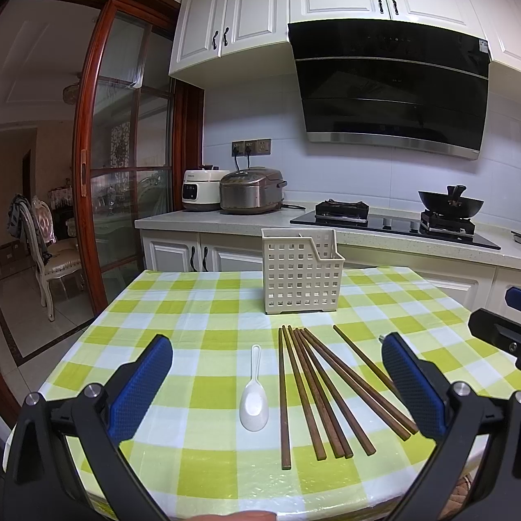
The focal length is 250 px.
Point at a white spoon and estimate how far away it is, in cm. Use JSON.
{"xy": [254, 409], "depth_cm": 24.3}
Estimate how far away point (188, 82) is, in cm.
120.1
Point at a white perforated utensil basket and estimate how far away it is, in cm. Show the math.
Position in the image: (302, 261)
Edge pixels: (263, 271), (342, 269)
Apparent size = √((342 − 263)² + (271 − 269)²) = 79 px
Actual size ≈ 14.4 cm
Distance from the camera = focal length × actual size / apparent size = 250 × 14.4 / 79 = 45.6 cm
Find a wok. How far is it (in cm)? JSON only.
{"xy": [450, 205], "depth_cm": 77.3}
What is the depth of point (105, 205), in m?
1.047
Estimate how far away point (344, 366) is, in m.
0.324
